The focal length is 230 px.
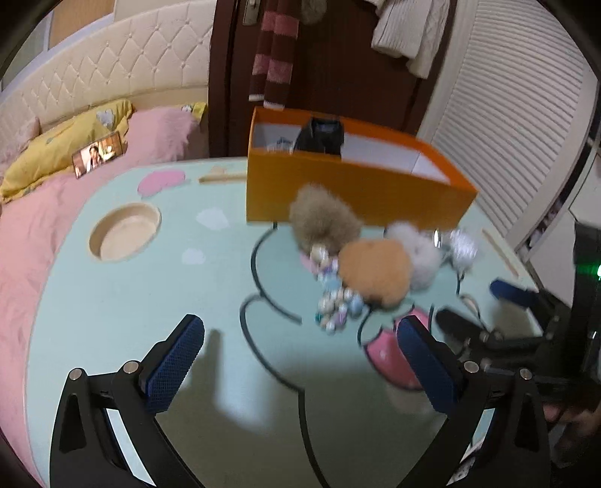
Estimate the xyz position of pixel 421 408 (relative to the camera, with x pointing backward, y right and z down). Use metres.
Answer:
(-0.109, 0.079, 0.101)

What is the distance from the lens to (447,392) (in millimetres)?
57

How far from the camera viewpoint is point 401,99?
647 mm

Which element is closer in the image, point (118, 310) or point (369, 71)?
point (118, 310)

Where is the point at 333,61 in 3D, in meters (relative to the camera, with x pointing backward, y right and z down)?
(-0.538, 0.108, -0.605)

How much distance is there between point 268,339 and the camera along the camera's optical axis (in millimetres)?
131

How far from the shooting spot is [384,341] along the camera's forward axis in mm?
140

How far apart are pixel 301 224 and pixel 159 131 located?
0.591 m

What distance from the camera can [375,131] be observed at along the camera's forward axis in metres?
0.260

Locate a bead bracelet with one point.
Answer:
(334, 297)

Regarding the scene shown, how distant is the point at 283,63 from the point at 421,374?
0.718 meters

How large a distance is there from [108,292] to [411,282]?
23.0 cm

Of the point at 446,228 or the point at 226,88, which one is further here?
the point at 226,88

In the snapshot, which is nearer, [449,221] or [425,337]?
[425,337]

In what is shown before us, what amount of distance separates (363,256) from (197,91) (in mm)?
805

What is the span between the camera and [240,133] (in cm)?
73.1

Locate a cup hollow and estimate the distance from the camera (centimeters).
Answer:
(126,233), 17.5 centimeters

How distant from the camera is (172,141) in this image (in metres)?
0.490

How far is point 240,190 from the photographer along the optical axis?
22.7cm
